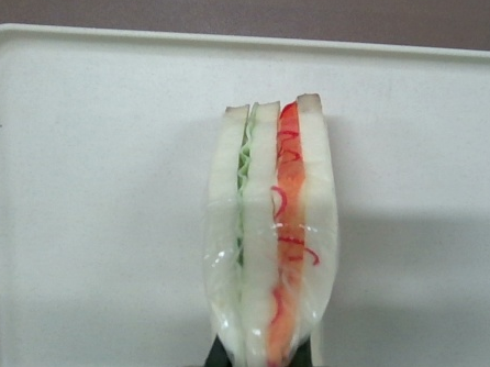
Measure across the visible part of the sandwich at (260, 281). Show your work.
Physical size ≈ 4.2 cm
Opposite edges: (204, 281), (333, 281)
Size in pixels = 333 − 204 = 129 px
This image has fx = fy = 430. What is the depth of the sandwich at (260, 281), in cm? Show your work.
Distance from the camera = focal length × physical size / size in pixels = 430 × 4.2 / 129 = 14.0 cm
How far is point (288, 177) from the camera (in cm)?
15.2
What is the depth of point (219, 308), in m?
0.132
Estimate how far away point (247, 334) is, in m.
0.126
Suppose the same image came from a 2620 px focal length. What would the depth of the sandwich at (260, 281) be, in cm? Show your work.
Distance from the camera = focal length × physical size / size in pixels = 2620 × 4.2 / 129 = 85.3 cm
